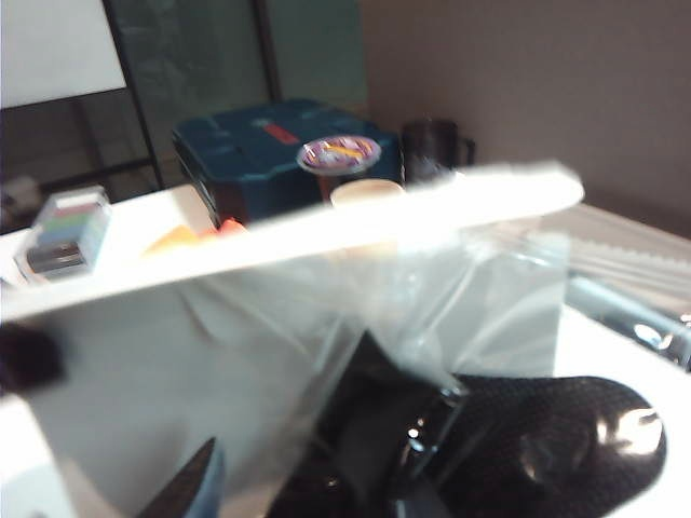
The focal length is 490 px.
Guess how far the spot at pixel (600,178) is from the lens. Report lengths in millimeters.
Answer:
That's 543 mm.
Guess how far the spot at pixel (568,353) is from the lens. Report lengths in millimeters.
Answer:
That's 419 mm.
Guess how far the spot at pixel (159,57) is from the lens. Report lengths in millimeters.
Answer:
That's 2541 mm.
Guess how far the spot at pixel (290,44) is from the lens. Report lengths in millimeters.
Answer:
That's 2844 mm.
